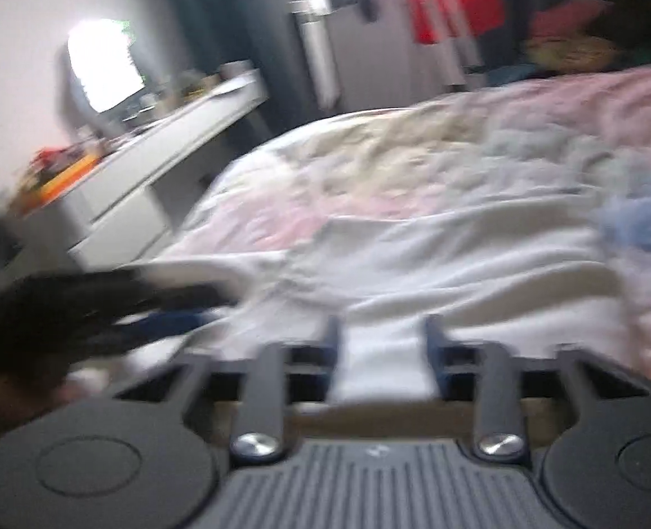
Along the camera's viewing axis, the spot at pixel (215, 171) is 220 centimeters out.
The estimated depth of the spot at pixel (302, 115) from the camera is 205 centimeters.
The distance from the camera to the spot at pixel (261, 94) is 194 centimeters.
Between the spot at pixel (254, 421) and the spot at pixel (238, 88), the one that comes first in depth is the spot at pixel (254, 421).
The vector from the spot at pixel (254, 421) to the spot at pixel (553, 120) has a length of 56 centimeters.
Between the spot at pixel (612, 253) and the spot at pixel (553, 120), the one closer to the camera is the spot at pixel (612, 253).
